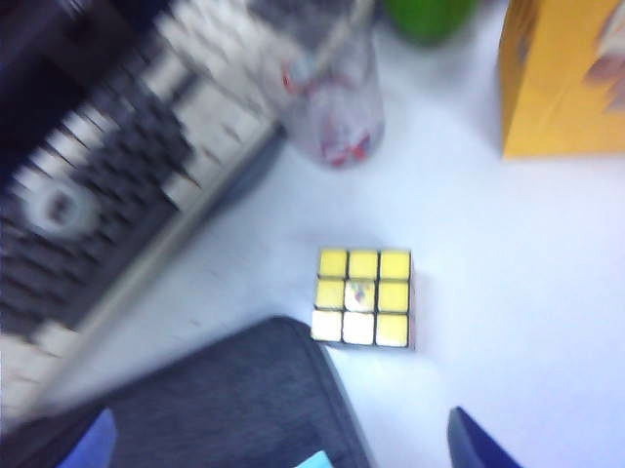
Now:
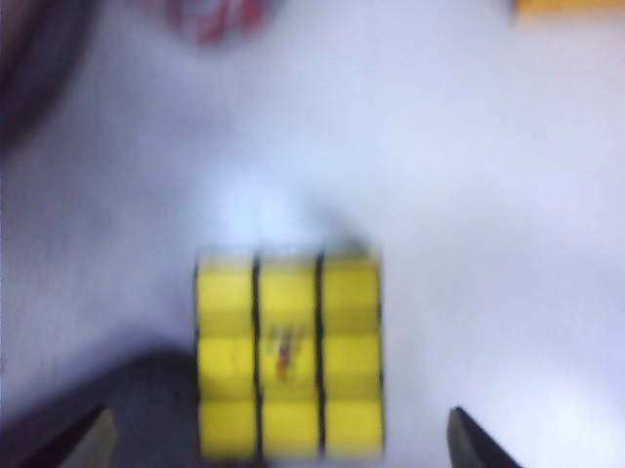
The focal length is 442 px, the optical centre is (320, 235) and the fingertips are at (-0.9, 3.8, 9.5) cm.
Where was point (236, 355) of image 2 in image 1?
[336, 289]
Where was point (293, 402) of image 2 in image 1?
[361, 312]
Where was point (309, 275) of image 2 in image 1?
[374, 254]
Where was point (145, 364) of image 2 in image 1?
[279, 319]
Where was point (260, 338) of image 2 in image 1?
[348, 281]
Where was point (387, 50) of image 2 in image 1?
[430, 168]
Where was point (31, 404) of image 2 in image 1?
[206, 343]
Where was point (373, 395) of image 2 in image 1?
[403, 312]
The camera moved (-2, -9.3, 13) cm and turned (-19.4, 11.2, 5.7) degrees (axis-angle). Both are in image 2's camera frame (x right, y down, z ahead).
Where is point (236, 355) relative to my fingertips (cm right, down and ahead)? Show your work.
Match in image 1: (336, 289)
Lens distortion: small
Without the rotation = (336, 289) rotated by (19.4, -11.2, -5.7) degrees = (246, 140)
Shift in y = 140 − 355 = -215 px
Pixels from centre = 140 − 235 = -95 px
Depth = (focal length × move down − pixels from centre × move ahead) / shift = (442 × (-9.3) − (-95) × 13) / (-215) = (-4110.6 − (-1235)) / (-215) = -2875.6 / (-215) = 13.4 cm
Right of the camera = (x − centre x) × depth / focal length = (236 − 320) × 13.4 / 442 = -2.5 cm
Down from the camera = (y − centre y) × depth / focal length = (355 − 235) × 13.4 / 442 = 3.6 cm
Offset = (right, down, depth) − fingertips = (-2.5, 3.6, 13.4) − (-0.9, 3.8, 9.5) = (-1.6, -0.2, 3.9) cm
Between the fingers? no
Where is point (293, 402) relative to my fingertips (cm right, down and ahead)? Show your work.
Match in image 1: (361, 312)
Lens distortion: small
Without the rotation = (361, 312) rotated by (19.4, -11.2, -5.7) degrees = (274, 161)
Shift in y = 161 − 402 = -241 px
Pixels from centre = 161 − 235 = -74 px
Depth = (focal length × move down − pixels from centre × move ahead) / shift = (442 × (-9.3) − (-74) × 13) / (-241) = (-4110.6 − (-962)) / (-241) = -3148.6 / (-241) = 13.1 cm
Right of the camera = (x − centre x) × depth / focal length = (293 − 320) × 13.1 / 442 = -0.8 cm
Down from the camera = (y − centre y) × depth / focal length = (402 − 235) × 13.1 / 442 = 4.9 cm
Offset = (right, down, depth) − fingertips = (-0.8, 4.9, 13.1) − (-0.9, 3.8, 9.5) = (0.1, 1.1, 3.6) cm
Between the fingers? no
